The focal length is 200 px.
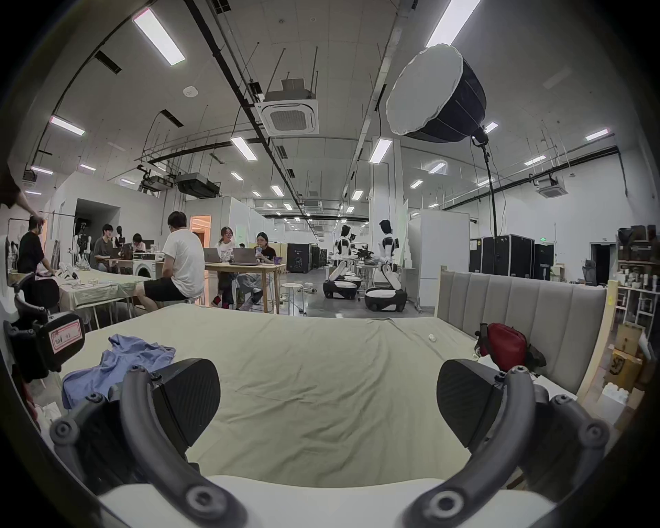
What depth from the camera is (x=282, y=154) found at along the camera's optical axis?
6.928 meters

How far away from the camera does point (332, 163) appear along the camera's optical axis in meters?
7.254

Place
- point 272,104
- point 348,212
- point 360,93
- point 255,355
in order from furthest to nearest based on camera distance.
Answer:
point 348,212, point 360,93, point 272,104, point 255,355

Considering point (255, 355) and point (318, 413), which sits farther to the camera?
point (255, 355)

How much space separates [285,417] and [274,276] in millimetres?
2327

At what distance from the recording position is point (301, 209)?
8510 millimetres

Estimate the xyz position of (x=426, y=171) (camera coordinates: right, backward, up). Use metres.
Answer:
(3.893, -6.697, 3.723)

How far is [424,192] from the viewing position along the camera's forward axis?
7.638m

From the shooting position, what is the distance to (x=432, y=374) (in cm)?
57.5

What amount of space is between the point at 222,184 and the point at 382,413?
29.362 feet

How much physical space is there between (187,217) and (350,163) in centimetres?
700.2

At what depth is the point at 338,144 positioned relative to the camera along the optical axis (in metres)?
6.154

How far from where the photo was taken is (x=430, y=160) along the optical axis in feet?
20.822

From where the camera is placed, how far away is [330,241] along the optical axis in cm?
850.1

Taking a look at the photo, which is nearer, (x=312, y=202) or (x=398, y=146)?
(x=398, y=146)

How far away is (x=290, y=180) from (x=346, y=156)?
110.90 inches

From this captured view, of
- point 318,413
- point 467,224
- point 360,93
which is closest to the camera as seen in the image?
point 318,413

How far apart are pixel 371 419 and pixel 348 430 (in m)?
0.071

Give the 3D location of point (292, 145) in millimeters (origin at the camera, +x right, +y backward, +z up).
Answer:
(-1410, -6330, 4421)

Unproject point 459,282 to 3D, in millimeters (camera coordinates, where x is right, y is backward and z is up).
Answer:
(797, -1038, -110)

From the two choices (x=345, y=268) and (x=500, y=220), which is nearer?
(x=345, y=268)

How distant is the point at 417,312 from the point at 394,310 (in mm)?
408

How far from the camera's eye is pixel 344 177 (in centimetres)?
823.0
